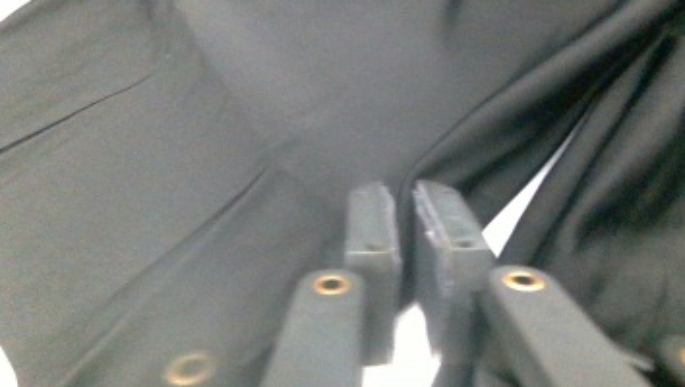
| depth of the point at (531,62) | 12.3cm |
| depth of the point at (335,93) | 14.8cm |
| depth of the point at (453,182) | 11.2cm |
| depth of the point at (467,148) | 11.6cm |
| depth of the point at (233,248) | 13.9cm |
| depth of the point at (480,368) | 7.2cm |
